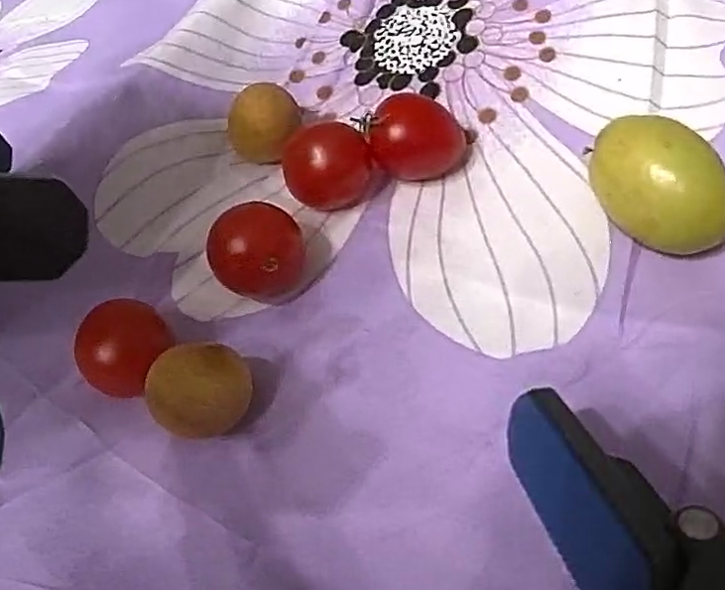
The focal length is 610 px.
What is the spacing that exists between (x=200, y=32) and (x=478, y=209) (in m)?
0.135

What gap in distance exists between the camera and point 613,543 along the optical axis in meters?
0.079

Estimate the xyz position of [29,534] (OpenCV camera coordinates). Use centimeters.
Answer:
(-7.9, 6.2, 12.6)

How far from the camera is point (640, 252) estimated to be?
0.524 feet

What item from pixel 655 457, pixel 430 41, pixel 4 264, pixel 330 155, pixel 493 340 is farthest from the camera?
pixel 430 41

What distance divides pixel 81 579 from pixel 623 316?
148 mm

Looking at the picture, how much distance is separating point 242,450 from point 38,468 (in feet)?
0.186

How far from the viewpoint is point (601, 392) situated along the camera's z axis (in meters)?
0.140

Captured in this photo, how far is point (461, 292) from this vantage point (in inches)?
6.60

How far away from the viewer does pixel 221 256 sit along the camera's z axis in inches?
6.55

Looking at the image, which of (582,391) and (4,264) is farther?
(582,391)

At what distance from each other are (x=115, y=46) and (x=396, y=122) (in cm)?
18.2

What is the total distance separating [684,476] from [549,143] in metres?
0.114

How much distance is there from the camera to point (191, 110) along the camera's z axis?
214 mm

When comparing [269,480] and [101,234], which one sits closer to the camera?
[269,480]

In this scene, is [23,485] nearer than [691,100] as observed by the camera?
Yes

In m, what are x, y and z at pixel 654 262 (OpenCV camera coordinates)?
(0.082, -0.007, 0.156)

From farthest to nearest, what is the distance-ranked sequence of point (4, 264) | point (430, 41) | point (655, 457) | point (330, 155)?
point (430, 41), point (330, 155), point (655, 457), point (4, 264)

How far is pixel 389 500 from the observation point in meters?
0.136

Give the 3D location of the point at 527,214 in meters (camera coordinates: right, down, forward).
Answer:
(0.050, -0.023, 0.179)

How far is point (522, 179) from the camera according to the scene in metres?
0.186

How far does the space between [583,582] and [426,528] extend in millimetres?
49

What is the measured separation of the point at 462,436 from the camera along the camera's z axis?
0.468ft
